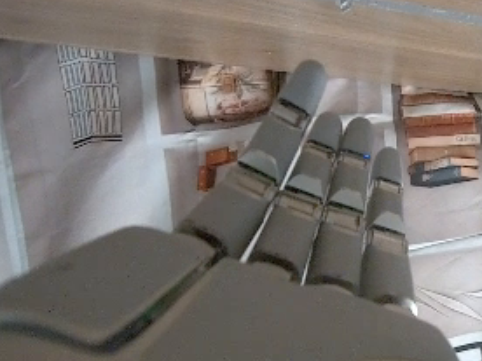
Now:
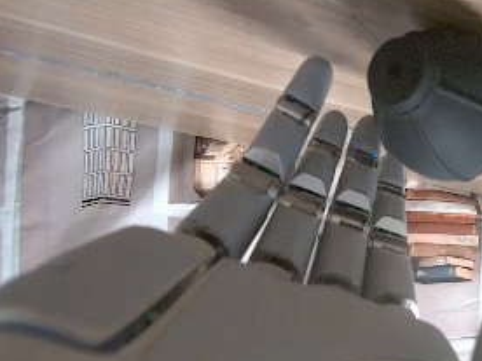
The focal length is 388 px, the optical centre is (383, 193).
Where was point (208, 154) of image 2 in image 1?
[194, 79]
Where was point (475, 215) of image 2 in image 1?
[474, 113]
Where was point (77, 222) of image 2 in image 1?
[72, 164]
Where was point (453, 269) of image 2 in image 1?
[457, 170]
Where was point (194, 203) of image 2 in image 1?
[188, 131]
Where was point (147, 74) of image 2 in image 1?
out of view
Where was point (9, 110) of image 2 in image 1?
out of view
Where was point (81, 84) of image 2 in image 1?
out of view
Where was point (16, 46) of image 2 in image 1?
out of view
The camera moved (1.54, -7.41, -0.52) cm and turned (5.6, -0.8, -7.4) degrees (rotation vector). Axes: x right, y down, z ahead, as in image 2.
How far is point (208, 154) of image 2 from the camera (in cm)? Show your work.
In image 1: (194, 79)
Lens distortion: small, but non-square pixels can throw off triangulation
Estimated depth ≈ 56.7 cm
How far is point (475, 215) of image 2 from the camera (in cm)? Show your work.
In image 1: (474, 113)
Lens distortion: small, but non-square pixels can throw off triangulation
Estimated depth ≈ 66.4 cm
